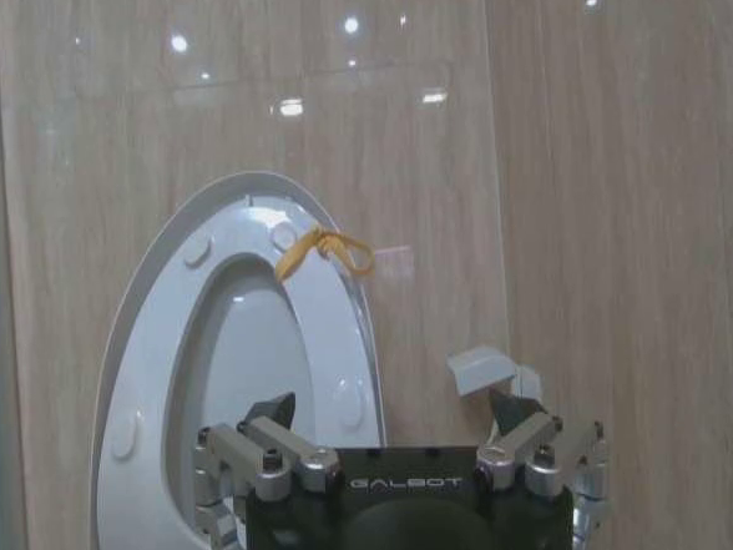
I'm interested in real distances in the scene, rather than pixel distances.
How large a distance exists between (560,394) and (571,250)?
188 mm

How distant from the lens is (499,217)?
90.1 cm

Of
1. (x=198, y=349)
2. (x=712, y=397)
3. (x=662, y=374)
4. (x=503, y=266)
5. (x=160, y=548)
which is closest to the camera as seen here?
(x=712, y=397)

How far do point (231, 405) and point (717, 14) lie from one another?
654 mm

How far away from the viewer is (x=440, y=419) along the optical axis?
2.922 ft

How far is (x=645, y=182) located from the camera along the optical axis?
17.22 inches

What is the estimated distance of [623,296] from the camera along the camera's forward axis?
48.2cm

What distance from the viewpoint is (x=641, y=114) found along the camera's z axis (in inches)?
17.34

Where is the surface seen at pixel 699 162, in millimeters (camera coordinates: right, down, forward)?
(308, -78, 366)

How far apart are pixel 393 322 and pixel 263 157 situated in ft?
1.291

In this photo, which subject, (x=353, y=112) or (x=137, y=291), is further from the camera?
(x=353, y=112)

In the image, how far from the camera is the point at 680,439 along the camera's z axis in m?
0.402

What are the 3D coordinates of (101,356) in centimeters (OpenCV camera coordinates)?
(-57.4, 13.2, 89.8)

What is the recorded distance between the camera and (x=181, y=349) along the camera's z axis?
0.585 m

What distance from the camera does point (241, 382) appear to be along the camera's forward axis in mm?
619

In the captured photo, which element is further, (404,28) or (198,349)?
(404,28)

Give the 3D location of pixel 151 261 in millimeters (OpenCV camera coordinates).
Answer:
(-324, -15, 626)

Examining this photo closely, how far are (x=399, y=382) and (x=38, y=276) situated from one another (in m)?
0.811

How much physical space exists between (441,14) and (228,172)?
21.21 inches

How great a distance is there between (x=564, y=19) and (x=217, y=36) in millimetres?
698

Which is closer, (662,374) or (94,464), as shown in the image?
(662,374)

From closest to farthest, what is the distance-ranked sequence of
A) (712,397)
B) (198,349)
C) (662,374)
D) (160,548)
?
(712,397)
(662,374)
(160,548)
(198,349)

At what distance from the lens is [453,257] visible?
902mm
